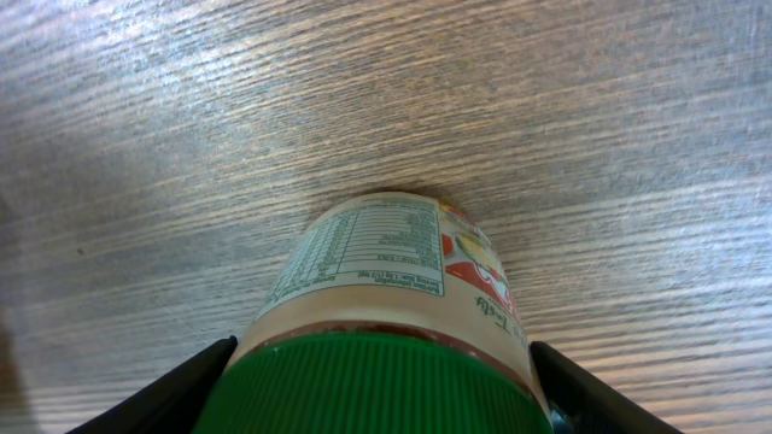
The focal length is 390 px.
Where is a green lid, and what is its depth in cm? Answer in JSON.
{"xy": [335, 383], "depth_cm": 5.5}
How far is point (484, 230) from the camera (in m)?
0.118
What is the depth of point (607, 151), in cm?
10.4
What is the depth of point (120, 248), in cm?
13.6
